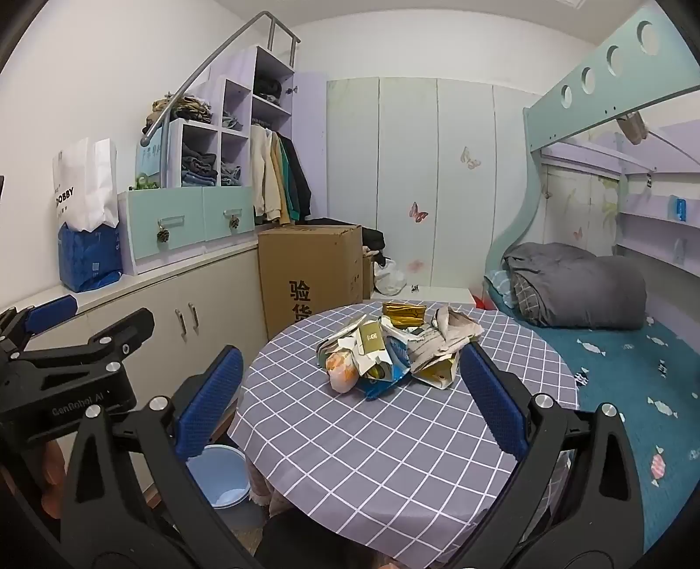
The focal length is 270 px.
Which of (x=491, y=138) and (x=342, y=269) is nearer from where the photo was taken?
(x=342, y=269)

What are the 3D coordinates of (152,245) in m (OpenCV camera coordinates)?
(-0.714, -0.087, 0.772)

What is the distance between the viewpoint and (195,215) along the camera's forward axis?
0.965 metres

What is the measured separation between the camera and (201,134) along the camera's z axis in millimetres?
995

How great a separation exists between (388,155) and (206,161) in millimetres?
1129

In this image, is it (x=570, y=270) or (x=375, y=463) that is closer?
(x=375, y=463)

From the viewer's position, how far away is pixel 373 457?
0.792ft

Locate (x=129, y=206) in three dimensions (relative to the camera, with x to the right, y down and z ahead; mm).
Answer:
(-743, -213, 657)

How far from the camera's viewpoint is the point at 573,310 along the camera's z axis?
927 millimetres

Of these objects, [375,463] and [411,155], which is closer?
[375,463]

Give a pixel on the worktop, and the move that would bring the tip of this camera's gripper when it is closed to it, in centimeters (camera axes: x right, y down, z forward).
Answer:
(350,438), offset (-0.3, 15.9, 14.2)

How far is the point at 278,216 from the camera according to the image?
4.594 ft

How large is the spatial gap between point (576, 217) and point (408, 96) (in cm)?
143.3

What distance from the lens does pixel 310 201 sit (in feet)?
5.817

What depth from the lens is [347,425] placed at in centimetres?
29.2

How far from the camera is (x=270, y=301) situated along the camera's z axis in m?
1.305

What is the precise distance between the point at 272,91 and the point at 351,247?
4.079 feet

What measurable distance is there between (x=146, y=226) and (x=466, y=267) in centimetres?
177.8
